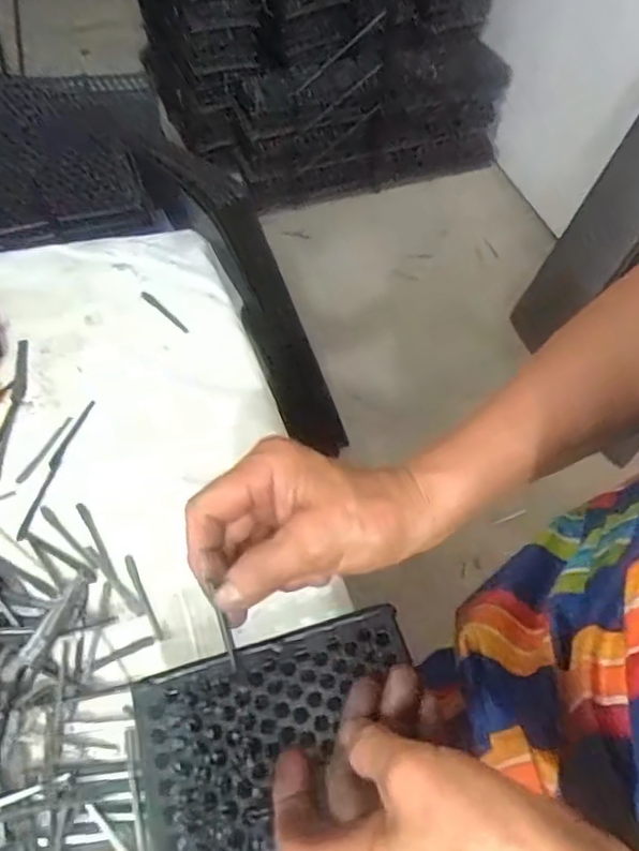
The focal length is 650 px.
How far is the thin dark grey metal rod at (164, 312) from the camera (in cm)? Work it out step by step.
Opposite edges: (141, 292), (189, 331)
True size: about 5.7 cm
Size in the image = sqrt((189 - 141)^2 + (331 - 292)^2) = 62 px
Distance from the camera = focal length * true size / size in the image = 650 * 5.7 / 62 = 59.8 cm
